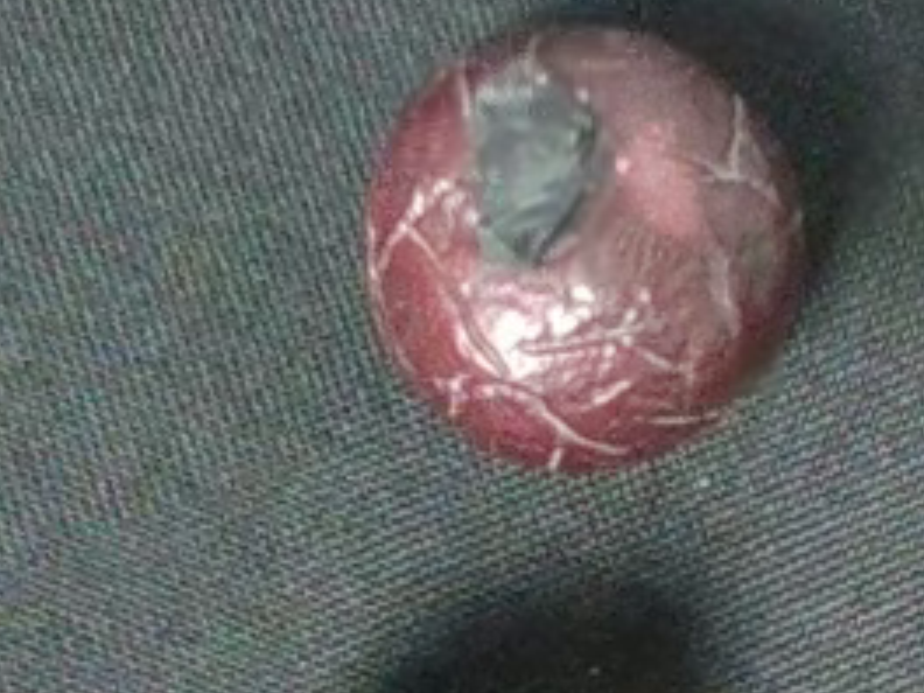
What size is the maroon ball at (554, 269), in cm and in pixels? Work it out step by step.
Actual size: about 5.4 cm
Edges: (426, 398), (733, 91)
Size in the image = sqrt((733 - 426)^2 + (398 - 91)^2) = 434 px
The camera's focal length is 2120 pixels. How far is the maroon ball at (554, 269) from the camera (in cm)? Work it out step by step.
Depth = focal length * actual size / size in the image = 2120 * 5.4 / 434 = 26.4 cm
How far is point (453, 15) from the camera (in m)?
0.31
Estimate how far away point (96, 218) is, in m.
0.30
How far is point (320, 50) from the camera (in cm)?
30.7
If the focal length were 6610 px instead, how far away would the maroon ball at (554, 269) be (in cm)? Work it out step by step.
Depth = focal length * actual size / size in the image = 6610 * 5.4 / 434 = 82.2 cm
